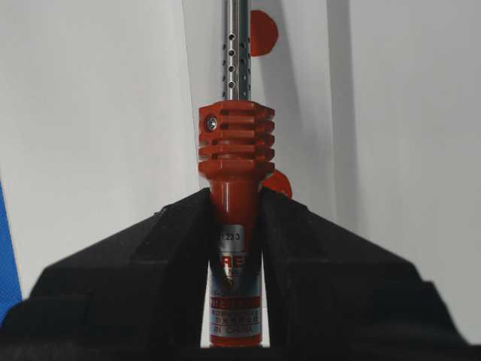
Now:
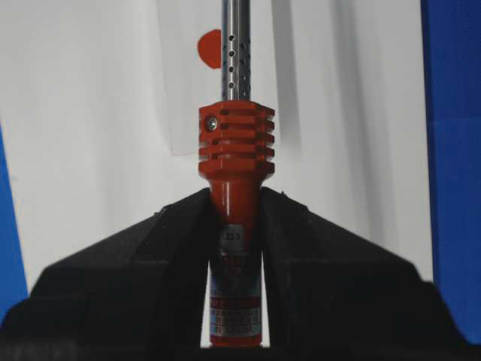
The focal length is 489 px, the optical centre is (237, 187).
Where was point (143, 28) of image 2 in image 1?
[179, 151]
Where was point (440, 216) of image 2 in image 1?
out of view
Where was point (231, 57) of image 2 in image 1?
moved
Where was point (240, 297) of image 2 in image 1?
moved
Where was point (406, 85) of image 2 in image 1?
out of view
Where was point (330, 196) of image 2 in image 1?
hidden
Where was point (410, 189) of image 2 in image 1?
out of view
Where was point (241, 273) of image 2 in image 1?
moved
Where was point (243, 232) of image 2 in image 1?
moved
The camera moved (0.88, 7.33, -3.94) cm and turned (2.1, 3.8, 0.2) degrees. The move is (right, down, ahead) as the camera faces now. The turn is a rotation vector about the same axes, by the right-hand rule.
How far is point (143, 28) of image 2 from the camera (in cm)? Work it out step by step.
Same point in image 1: (179, 151)
Lens distortion: small
Corrected for the turn = (179, 151) rotated by (-2.1, -3.8, -0.2) degrees = (146, 169)
Disparity in y = 169 - 28 = 141 px
Pixels from centre = 169 - 187 = -18 px
Depth = (focal length · move down - pixels from centre · move ahead) / disparity = (489 · 7.33 - (-18) · (-3.94)) / 141 = (3584.37 - 70.92) / 141 = 3513.45 / 141 = 24.9 cm
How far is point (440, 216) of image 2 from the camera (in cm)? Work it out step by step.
Same point in image 1: out of view, so can't triangulate
Estimated depth ≈ 27.1 cm
